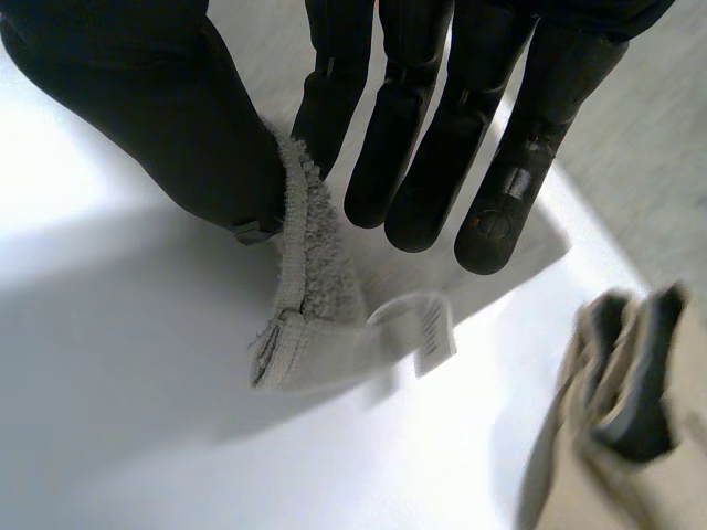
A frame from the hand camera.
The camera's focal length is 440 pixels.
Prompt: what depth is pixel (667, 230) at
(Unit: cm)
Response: around 53.8 cm

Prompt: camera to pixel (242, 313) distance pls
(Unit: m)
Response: around 0.161 m

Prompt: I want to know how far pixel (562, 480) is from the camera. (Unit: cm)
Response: around 19.2 cm

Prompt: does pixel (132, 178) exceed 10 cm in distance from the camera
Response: yes

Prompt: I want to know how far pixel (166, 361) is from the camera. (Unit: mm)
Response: around 136 mm

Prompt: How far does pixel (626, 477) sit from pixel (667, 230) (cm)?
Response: around 47.0 cm

